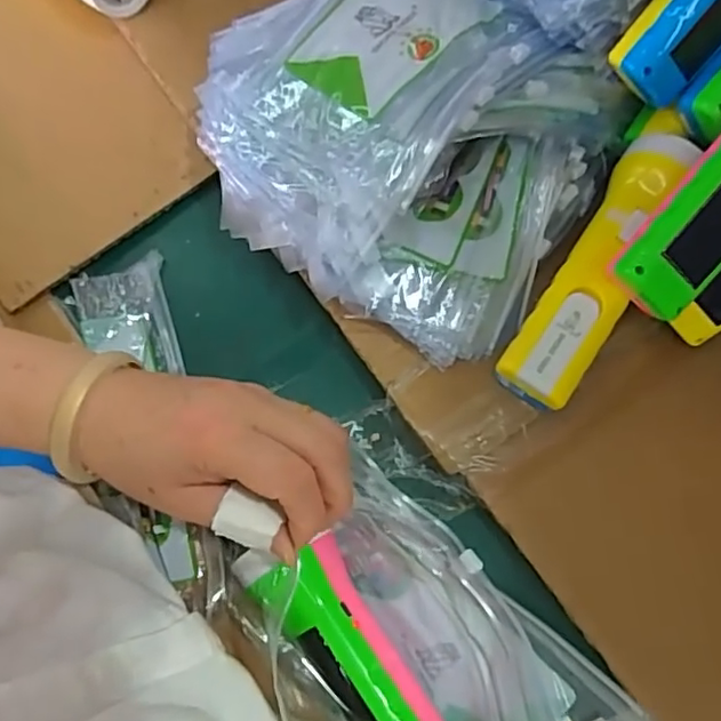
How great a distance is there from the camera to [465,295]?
374 millimetres

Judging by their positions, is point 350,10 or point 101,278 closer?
point 350,10

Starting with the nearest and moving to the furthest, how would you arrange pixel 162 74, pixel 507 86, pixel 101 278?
pixel 507 86, pixel 101 278, pixel 162 74

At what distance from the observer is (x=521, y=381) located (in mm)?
350

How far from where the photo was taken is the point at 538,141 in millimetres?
379

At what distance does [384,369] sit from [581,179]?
0.516 feet

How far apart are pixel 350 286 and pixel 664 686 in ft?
0.898

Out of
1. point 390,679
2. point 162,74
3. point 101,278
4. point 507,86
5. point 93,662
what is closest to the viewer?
point 93,662

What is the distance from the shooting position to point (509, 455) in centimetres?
37.1

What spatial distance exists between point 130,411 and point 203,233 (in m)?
0.168

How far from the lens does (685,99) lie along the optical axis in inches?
14.20

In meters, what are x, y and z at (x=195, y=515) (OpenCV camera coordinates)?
(-0.075, 0.072, 0.302)

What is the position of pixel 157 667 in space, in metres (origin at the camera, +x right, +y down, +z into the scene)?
(-0.089, 0.135, 0.284)

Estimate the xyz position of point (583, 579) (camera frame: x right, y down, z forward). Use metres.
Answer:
(0.124, 0.122, 0.353)

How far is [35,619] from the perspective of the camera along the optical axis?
276mm

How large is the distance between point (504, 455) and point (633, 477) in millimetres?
79

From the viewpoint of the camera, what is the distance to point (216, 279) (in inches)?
16.90

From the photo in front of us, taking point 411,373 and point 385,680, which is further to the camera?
point 411,373

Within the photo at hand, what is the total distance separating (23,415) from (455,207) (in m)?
0.244

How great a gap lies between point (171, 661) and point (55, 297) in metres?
0.254

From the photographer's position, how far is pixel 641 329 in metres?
0.387

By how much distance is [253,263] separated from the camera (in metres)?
0.424

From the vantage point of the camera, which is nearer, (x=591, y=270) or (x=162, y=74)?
(x=591, y=270)
